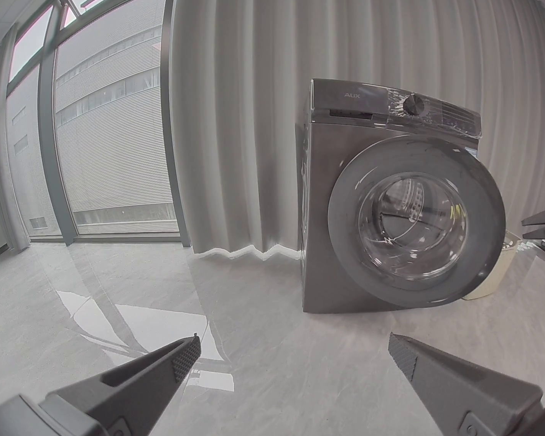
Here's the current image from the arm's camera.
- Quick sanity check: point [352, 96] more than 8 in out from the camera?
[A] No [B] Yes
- B
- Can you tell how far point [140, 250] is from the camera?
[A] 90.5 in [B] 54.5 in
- B
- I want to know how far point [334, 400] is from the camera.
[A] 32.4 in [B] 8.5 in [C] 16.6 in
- C
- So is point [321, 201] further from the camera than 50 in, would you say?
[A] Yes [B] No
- B
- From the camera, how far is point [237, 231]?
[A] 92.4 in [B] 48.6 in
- B
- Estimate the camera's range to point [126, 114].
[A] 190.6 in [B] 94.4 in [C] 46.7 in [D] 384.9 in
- C
